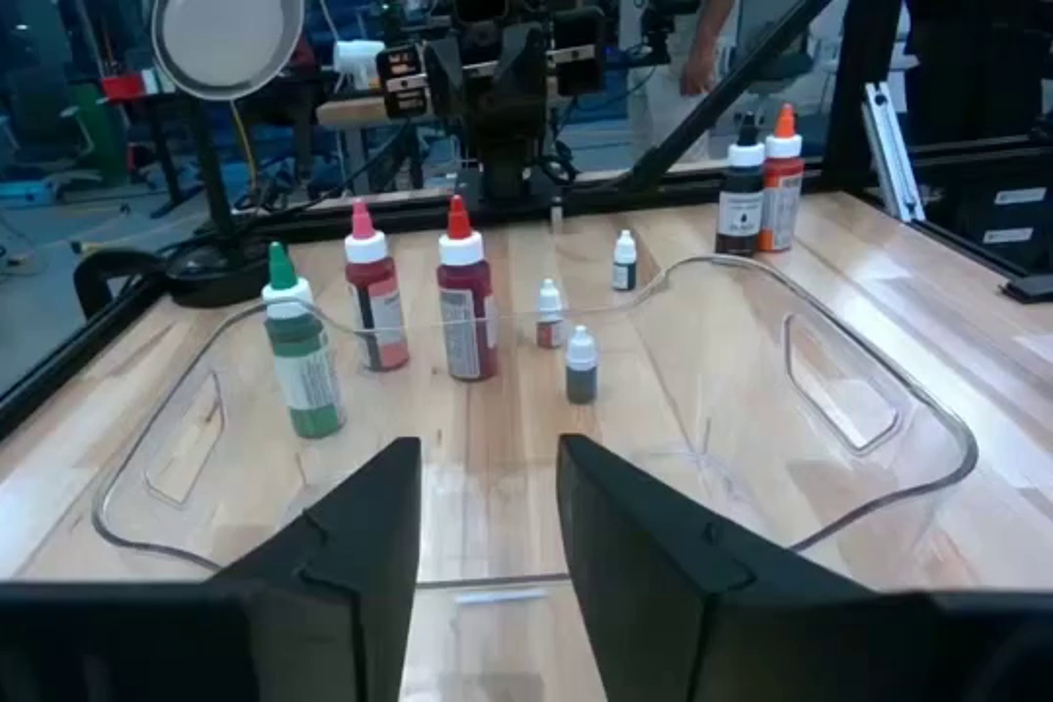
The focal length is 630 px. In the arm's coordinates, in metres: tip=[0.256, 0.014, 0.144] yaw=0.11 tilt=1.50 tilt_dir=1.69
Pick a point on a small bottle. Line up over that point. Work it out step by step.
Small bottle: at (373, 266)
Going straight down, the gripper lands: below the image
Error right in the image ≈ -0.059 m
Error up in the image ≈ 0.316 m
Image right, in the arm's axes = (cos(yaw), sin(yaw)) = (cos(0.11), sin(0.11)) = (0.994, 0.110)
Image up, in the arm's axes = (-sin(yaw), cos(yaw)) = (-0.110, 0.994)
Move = error right × image right + error up × image up = -0.059 × (0.994, 0.110) + 0.316 × (-0.110, 0.994) = (-0.093, 0.308) m
New position = tip + move = (0.256, 0.014) + (-0.093, 0.308) = (0.163, 0.322) m
Length of the move = √((-0.093)² + 0.308²) = 0.322 m
Lined up before moving (within 0.02 m)? 0.322 ≥ 0.02, so no
